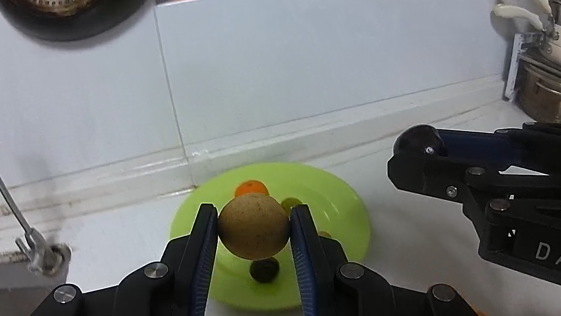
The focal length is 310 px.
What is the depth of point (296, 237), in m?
0.101
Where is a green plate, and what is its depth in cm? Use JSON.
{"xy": [336, 207], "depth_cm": 34.5}
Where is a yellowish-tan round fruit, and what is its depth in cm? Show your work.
Location: (252, 225)
Endpoints: (250, 193), (256, 260)
Apparent span = √((256 − 250)² + (260 − 193)²) = 67 px
Actual span ≈ 2.5 cm
Depth = focal length × actual span / apparent span = 310 × 2.5 / 67 = 11.6 cm
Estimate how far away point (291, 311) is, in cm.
24.7
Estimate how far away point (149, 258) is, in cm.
31.8
